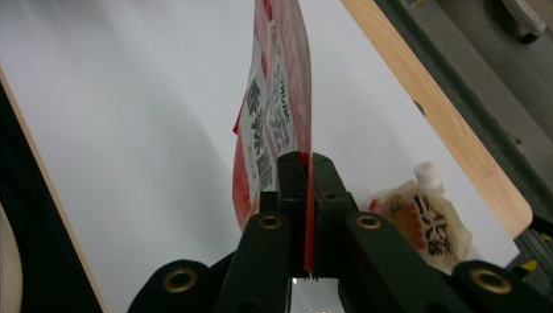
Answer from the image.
Query: how far away is the point at 537,159 from the point at 363,131
I need it in cm. No need to be exact.
Result: approx. 138 centimeters
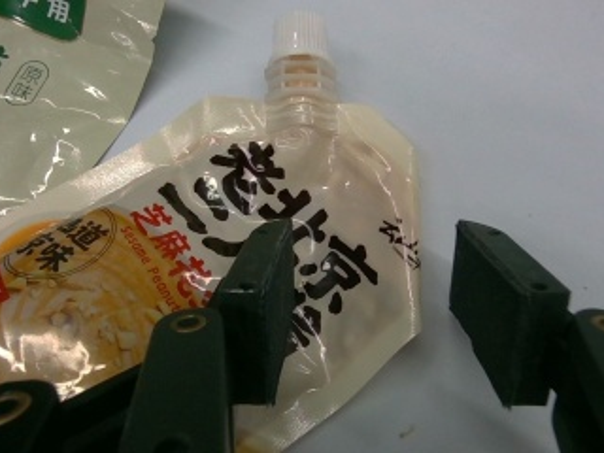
Query: how far away is the point at 450,153 from the point at 357,44
I need it in cm. No need to be exact.
Result: approx. 6 centimeters
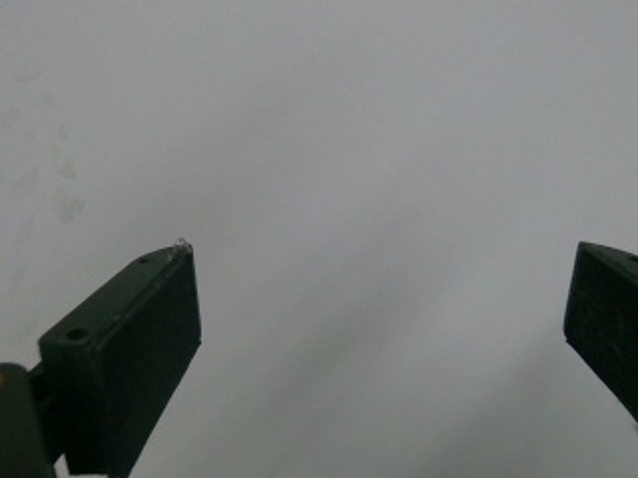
Query: how far away is the point at 218,419 from the point at 633,293
I need it in cm. No need to be exact.
Result: approx. 14 centimeters
